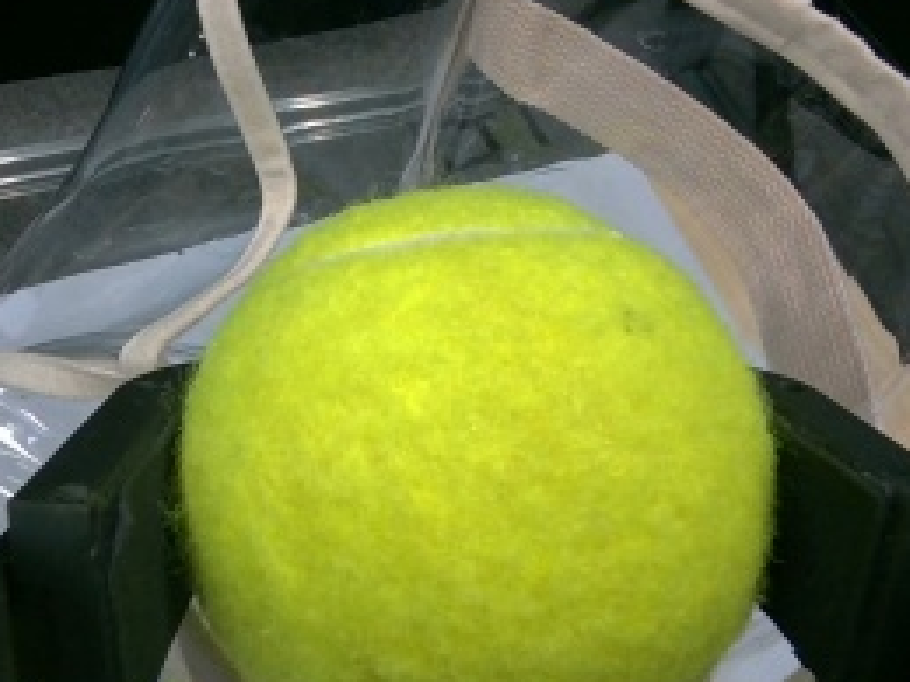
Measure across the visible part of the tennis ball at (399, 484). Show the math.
True span ≈ 6.0 cm
Edge pixels: (183, 484), (771, 484)
Span in the image = 771 - 183 = 588 px
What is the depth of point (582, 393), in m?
0.07
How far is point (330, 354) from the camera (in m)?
0.07
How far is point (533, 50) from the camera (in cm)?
20.9
